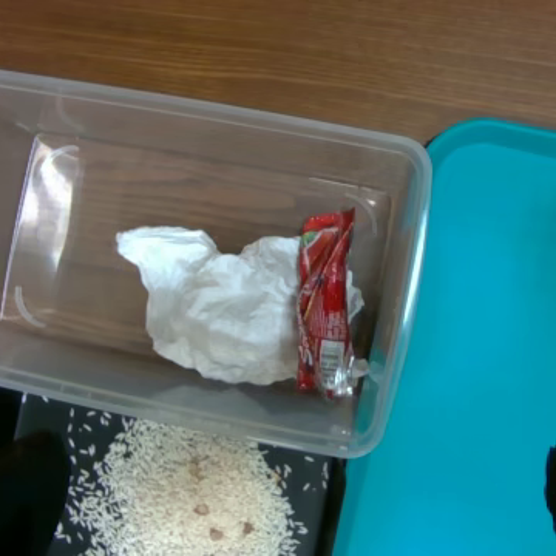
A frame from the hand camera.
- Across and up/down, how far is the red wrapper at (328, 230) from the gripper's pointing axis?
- right: 1.2 centimetres / down: 5.6 centimetres
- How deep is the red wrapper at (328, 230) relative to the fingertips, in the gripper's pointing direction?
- approx. 26.7 centimetres
